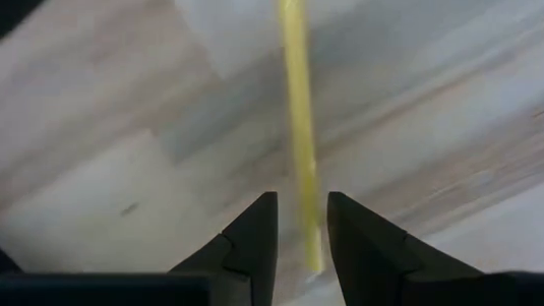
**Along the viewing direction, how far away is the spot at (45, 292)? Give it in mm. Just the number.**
35

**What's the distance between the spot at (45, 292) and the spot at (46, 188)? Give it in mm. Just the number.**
107

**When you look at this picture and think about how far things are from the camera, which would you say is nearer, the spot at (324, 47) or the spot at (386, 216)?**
spot at (324, 47)

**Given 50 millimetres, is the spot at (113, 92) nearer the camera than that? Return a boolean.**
False

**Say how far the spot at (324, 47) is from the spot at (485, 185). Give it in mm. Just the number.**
87

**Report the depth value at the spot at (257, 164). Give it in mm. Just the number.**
124

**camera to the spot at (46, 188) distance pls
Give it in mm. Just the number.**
123

